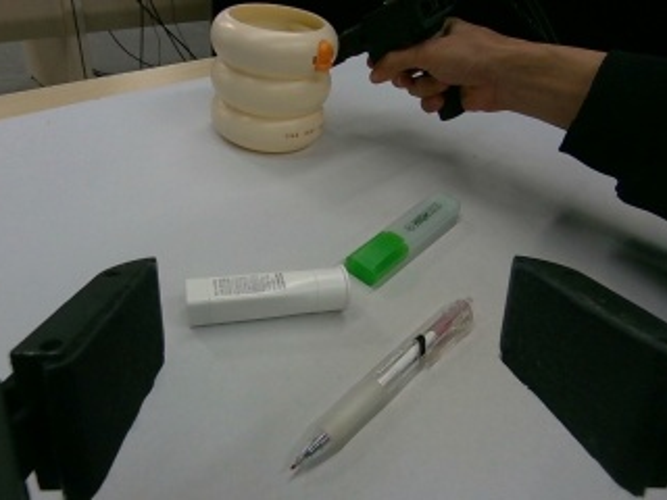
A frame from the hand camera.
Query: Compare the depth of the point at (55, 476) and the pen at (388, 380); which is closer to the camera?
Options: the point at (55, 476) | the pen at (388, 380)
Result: the point at (55, 476)
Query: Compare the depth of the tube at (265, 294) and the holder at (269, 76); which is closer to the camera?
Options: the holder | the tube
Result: the tube
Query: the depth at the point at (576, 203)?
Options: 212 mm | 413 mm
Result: 413 mm
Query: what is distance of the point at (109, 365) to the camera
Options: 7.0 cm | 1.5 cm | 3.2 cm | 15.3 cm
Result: 7.0 cm
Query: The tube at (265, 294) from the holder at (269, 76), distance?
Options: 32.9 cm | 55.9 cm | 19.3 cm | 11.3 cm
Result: 19.3 cm
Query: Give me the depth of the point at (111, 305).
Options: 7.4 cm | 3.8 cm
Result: 7.4 cm
